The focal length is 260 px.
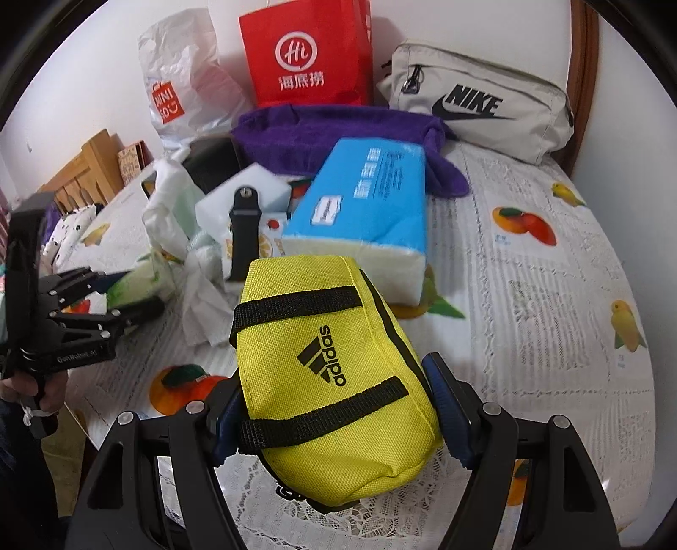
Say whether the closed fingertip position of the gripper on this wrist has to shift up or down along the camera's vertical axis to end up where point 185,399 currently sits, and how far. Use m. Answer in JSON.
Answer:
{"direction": "down", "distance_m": 0.040}

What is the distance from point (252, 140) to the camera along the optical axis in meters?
0.376

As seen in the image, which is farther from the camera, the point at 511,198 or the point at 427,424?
the point at 511,198

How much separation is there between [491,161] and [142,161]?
1.027 meters

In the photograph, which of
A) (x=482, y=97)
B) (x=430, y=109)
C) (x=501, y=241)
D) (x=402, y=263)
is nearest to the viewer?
(x=402, y=263)

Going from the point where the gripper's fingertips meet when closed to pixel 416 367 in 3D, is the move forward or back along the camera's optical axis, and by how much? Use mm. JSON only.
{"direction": "back", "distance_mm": 32}

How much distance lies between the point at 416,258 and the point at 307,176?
213 millimetres

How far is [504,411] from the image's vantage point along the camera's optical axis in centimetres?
6.7

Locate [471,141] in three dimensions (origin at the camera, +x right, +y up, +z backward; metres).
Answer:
(0.217, 0.250, -0.355)

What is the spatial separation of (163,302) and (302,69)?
1.494ft

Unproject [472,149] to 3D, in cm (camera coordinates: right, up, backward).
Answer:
(20.8, 22.3, -34.1)

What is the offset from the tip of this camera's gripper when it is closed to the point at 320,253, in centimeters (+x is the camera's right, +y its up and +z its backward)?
(-1.5, 5.7, -2.8)

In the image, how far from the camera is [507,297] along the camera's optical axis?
0.177 meters

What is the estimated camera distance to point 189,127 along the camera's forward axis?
0.397m

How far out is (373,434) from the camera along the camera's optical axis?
0.075 metres

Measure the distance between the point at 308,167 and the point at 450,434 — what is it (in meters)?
0.300

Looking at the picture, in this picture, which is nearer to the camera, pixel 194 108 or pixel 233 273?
pixel 233 273

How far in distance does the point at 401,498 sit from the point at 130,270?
27.7cm

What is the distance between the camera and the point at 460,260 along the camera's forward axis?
20.2 cm

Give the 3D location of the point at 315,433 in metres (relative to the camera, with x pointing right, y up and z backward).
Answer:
(-0.009, -0.046, -0.073)

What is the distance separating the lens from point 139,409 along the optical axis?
0.135 meters

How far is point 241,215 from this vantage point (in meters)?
0.196

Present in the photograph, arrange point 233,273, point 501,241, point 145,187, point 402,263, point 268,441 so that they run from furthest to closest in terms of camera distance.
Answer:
point 145,187, point 501,241, point 233,273, point 402,263, point 268,441

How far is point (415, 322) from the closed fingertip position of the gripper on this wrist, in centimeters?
6.4

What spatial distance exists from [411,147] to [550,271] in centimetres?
17.6

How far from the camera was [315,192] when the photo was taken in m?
0.175

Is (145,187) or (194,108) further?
(194,108)
